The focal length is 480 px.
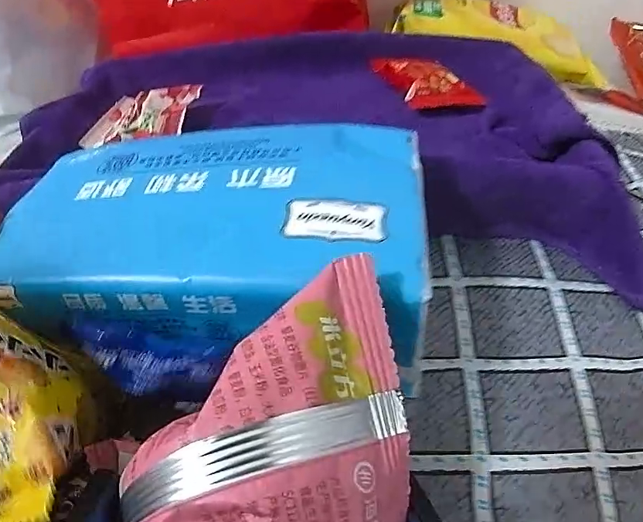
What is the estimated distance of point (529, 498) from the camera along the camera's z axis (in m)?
0.121

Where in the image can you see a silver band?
(271, 449)

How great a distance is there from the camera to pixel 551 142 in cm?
22.4

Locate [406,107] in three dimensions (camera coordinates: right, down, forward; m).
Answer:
(0.057, -0.102, 0.299)

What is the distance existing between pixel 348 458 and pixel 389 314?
0.141 ft

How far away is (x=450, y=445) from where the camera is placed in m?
0.137

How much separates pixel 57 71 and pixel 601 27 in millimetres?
561

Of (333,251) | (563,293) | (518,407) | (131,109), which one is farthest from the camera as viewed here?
(131,109)

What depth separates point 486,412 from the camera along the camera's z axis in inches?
5.71

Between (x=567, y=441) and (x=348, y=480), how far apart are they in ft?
0.310

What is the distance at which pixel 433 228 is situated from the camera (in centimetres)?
20.9

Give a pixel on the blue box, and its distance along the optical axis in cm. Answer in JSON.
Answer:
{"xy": [215, 226], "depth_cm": 13.3}

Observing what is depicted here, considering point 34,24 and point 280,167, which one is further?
point 34,24

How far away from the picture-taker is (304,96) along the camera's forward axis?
1.062ft

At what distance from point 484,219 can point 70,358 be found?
0.561ft

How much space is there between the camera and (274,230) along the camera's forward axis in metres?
0.130

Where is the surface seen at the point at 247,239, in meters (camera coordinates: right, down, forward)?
(-0.020, -0.006, 0.129)

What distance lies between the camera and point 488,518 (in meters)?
0.118

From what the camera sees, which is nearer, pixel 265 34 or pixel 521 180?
pixel 521 180
